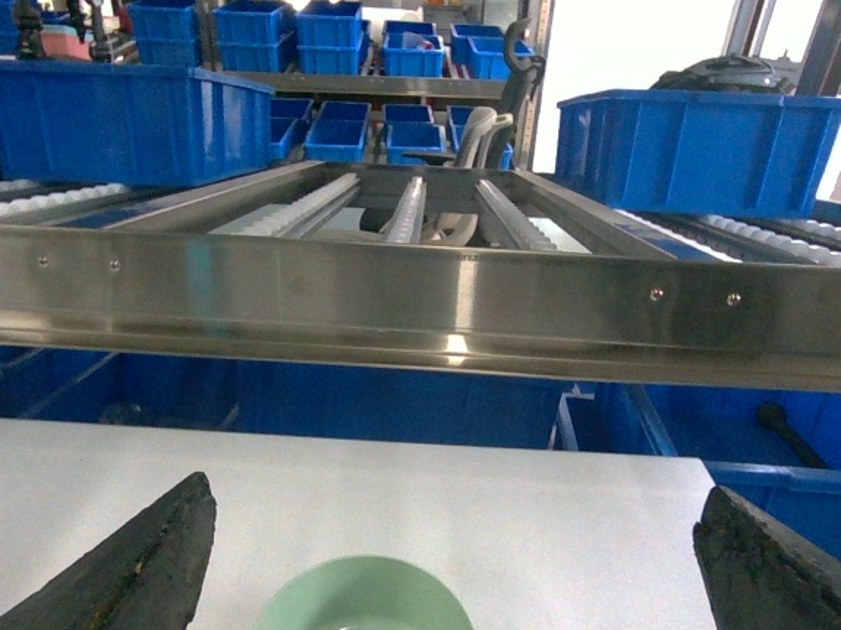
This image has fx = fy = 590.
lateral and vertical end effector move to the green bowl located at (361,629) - 34 millimeters left, then 243 millimeters down
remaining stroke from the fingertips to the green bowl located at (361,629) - 151 millimeters
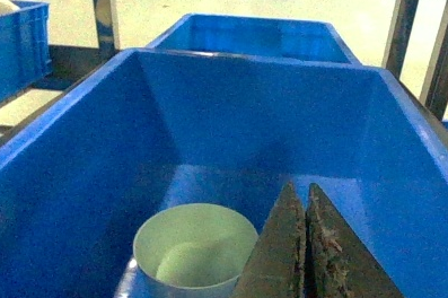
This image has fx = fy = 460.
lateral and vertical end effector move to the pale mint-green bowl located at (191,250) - 83 millimeters left, then 321 millimeters down
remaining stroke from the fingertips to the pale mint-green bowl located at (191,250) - 265 millimeters
